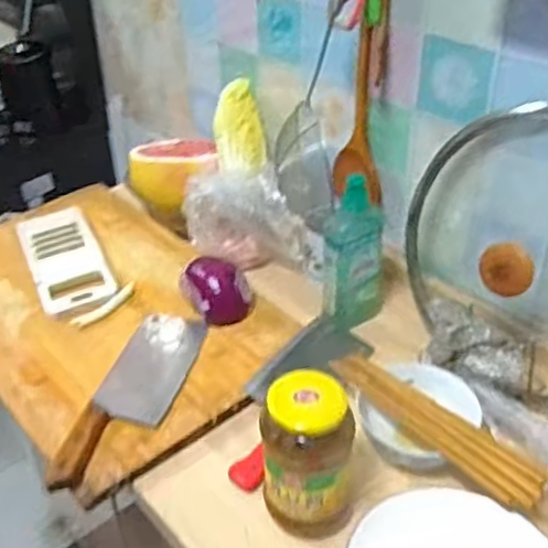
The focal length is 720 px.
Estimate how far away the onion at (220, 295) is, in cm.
96.9
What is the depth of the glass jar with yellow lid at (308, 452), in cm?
69.4
